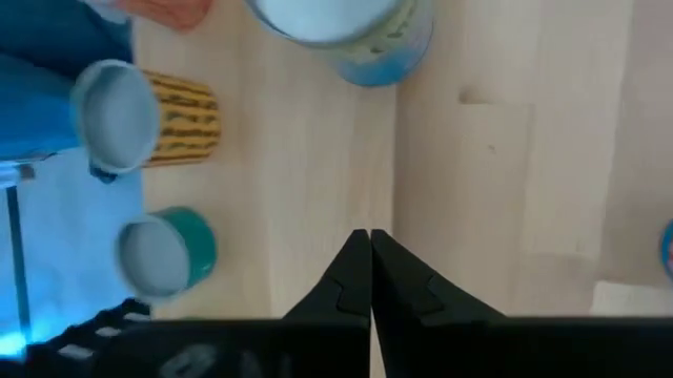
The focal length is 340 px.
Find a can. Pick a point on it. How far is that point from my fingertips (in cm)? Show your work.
Where the fingertips would meet: pixel (370, 244), depth: about 10.9 cm
Can: pixel (148, 116), depth: about 19.1 cm
Forward = object depth - fingertip depth = 19.1 - 10.9 = 8.2 cm
Right of the fingertips: about -11.8 cm
Down from the fingertips: about -5.9 cm
Straight-line distance = sqrt(forward^2 + right^2 + down^2) = sqrt(8.2^2 + (-11.8)^2 + (-5.9)^2) = 15.5 cm
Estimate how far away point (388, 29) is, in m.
0.123
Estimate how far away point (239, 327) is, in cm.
3.4
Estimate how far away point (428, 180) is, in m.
0.246
